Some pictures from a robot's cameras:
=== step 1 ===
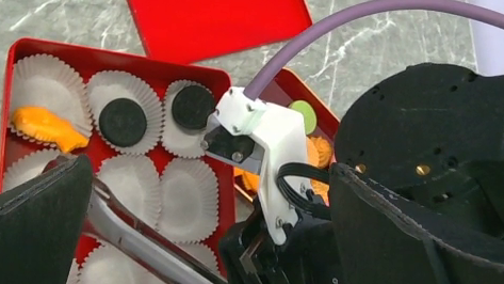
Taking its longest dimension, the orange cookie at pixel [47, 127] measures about 2.5 inches.
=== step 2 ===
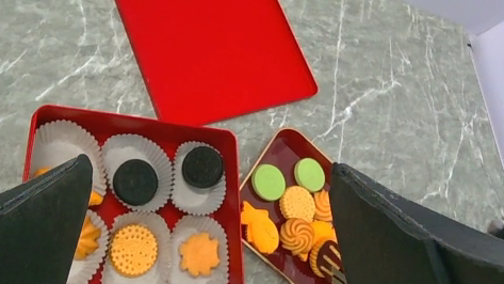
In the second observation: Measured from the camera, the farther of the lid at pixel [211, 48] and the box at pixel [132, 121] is the lid.
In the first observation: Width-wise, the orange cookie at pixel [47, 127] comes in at 0.9 inches.
